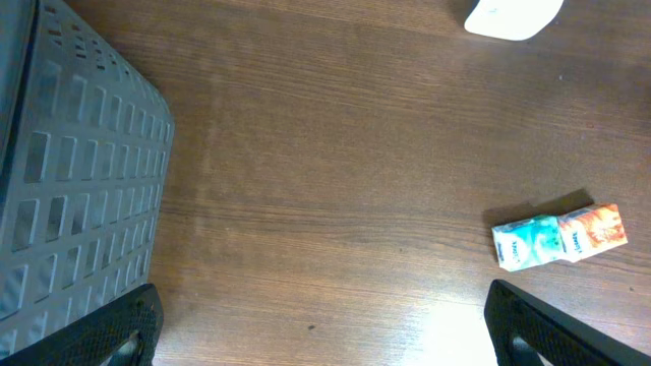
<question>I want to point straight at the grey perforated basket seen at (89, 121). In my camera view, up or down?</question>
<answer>up</answer>
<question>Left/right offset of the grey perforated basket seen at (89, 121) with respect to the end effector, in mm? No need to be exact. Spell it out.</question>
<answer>left: one hundred fifty-six millimetres</answer>
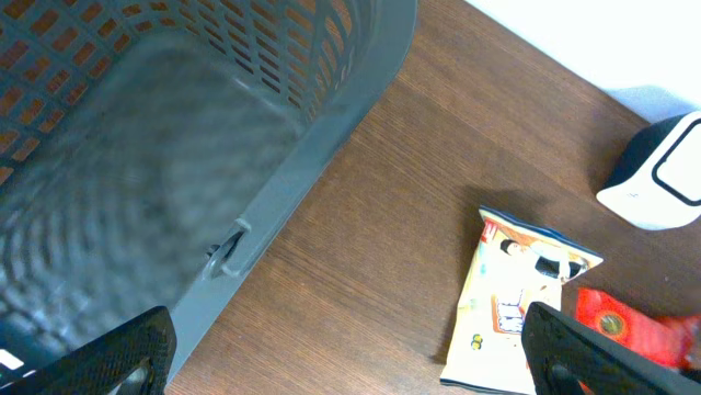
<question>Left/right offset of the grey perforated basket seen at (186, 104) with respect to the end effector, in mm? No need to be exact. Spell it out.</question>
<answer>left: one hundred eighty-four millimetres</answer>
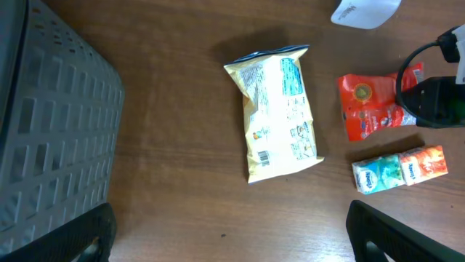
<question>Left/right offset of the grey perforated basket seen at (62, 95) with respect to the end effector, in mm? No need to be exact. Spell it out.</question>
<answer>left: one hundred fifty-seven millimetres</answer>
